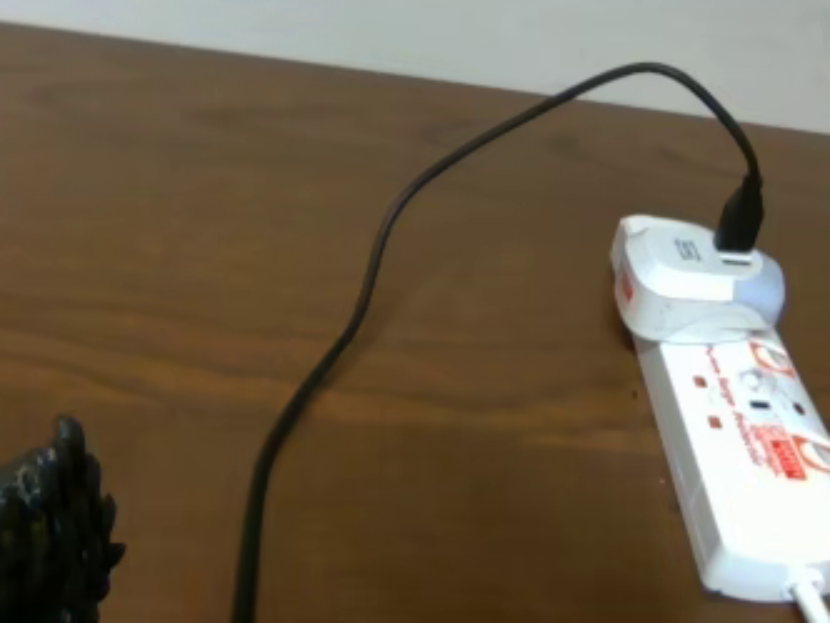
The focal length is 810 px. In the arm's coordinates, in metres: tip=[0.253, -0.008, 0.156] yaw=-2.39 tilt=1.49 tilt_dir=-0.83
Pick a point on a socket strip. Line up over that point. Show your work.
Socket strip: at (763, 444)
Going straight down, the gripper lands: below the image
Error right in the image: about 0.121 m
Error up in the image: about 0.159 m
Image right, in the arm's axes = (cos(yaw), sin(yaw)) = (cos(-2.39), sin(-2.39)) = (-0.731, -0.683)
Image up, in the arm's axes = (-sin(yaw), cos(yaw)) = (0.683, -0.731)
Move = error right * image right + error up * image up = 0.121 * (-0.731, -0.683) + 0.159 * (0.683, -0.731) = (0.020, -0.199) m
Goal = tip + move = (0.253, -0.008) + (0.020, -0.199) = (0.273, -0.207) m
Distance to move = sqrt(0.020^2 + (-0.199)^2) = 0.200 m
Already lined up (within 0.02 m)? 0.200 >= 0.02, so no
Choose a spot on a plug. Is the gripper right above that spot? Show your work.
Plug: at (688, 271)
Going straight down, the gripper lands: below the image
Error right in the image: about 0.097 m
Error up in the image: about 0.222 m
Image right, in the arm's axes = (cos(yaw), sin(yaw)) = (cos(-2.39), sin(-2.39)) = (-0.731, -0.683)
Image up, in the arm's axes = (-sin(yaw), cos(yaw)) = (0.683, -0.731)
Move = error right * image right + error up * image up = 0.097 * (-0.731, -0.683) + 0.222 * (0.683, -0.731) = (0.081, -0.229) m
Goal = tip + move = (0.253, -0.008) + (0.081, -0.229) = (0.334, -0.237) m
Distance to move = sqrt(0.081^2 + (-0.229)^2) = 0.243 m
Lined up (within 0.02 m)? 0.243 >= 0.02, so no
